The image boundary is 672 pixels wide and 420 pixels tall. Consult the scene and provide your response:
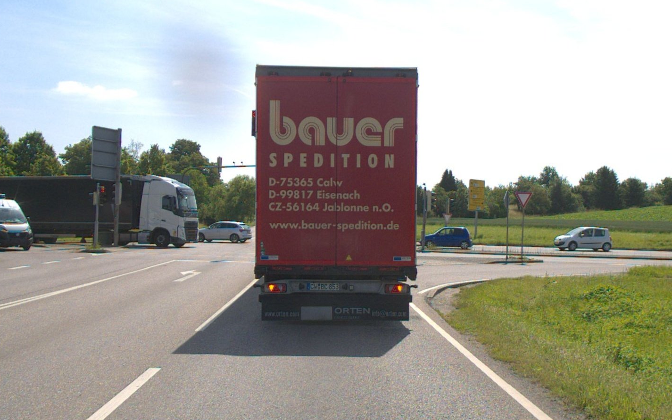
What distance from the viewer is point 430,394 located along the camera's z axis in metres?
7.13

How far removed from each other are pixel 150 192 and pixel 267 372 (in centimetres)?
3763

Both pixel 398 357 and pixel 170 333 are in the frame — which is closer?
pixel 398 357

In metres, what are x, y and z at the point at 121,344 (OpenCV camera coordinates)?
(-2.79, 1.66, 9.88)

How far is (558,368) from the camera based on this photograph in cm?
828

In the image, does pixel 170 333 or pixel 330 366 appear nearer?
pixel 330 366

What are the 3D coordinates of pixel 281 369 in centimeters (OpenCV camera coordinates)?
(-60, 167, 835)

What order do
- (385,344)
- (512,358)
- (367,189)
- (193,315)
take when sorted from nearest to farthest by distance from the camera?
(512,358)
(385,344)
(367,189)
(193,315)

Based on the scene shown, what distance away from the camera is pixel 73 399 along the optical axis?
673 cm

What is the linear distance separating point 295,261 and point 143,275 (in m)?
11.7

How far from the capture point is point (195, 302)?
15300 millimetres

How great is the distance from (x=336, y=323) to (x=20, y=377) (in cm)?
562

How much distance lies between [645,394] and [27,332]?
818 centimetres

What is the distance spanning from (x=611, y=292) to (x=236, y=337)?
10.6 metres

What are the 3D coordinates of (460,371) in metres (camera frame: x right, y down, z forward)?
(1.35, 1.68, 8.28)

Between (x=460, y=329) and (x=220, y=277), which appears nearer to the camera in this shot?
(x=460, y=329)

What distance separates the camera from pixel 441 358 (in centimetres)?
907

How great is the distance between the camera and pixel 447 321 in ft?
41.8

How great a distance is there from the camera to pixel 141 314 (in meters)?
13.2

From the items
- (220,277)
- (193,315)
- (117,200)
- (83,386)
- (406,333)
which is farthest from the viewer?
(117,200)

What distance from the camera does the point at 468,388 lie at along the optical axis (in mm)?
7422

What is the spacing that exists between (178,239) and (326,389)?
124 feet

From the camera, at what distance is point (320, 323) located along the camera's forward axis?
12.2 meters
